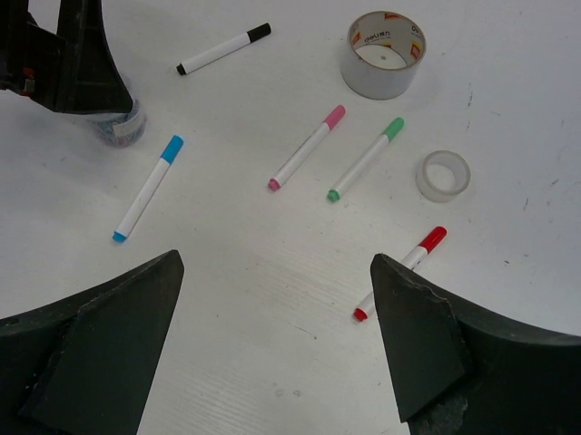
**Question:** Is the large tape roll seen at column 384, row 29 beyond where the jaws end up after a 200 mm advance along their pointing direction?
**Answer:** Yes

**Question:** Which is nearer to the fingertips of the gripper, the red marker seen at column 366, row 308 or the blue-capped marker seen at column 130, row 219?
**Answer:** Nearer: the red marker

**Question:** Please say whether the large tape roll seen at column 384, row 29 lies to the right of the robot's hand.
**Answer:** Yes

